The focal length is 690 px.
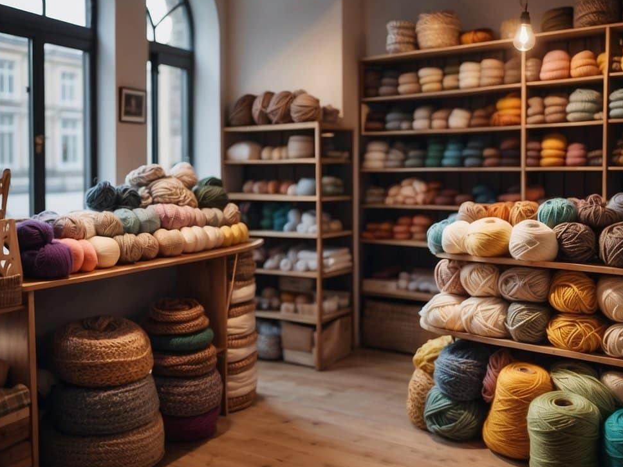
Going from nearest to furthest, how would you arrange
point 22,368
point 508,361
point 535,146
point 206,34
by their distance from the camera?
point 22,368
point 508,361
point 535,146
point 206,34

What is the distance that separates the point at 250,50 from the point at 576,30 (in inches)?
88.0

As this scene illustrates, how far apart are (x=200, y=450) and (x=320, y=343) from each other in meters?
1.46

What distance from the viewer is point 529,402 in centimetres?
299

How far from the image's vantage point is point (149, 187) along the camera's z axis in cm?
350

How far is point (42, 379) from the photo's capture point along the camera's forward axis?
2917 millimetres

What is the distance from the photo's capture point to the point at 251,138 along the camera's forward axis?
204 inches

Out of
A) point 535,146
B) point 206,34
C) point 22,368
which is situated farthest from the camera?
point 206,34

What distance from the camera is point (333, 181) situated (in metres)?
4.70

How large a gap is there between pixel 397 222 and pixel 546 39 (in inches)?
61.0

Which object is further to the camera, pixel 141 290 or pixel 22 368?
pixel 141 290

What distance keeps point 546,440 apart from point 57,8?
3.40 m

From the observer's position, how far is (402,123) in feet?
15.5

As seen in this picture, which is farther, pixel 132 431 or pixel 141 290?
pixel 141 290

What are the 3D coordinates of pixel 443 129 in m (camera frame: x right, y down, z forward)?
(0.87, -0.68, 4.56)

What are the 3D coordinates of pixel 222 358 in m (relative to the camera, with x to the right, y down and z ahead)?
(-0.47, 0.66, 3.66)

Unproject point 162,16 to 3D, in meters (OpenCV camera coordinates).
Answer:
(-1.02, -1.49, 4.75)

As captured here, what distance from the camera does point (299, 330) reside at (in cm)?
461

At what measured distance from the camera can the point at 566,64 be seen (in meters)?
4.12

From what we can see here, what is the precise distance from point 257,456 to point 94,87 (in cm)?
239

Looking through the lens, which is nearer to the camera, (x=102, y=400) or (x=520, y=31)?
(x=102, y=400)

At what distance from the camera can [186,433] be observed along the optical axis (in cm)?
327

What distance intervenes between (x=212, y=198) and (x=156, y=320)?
751 millimetres
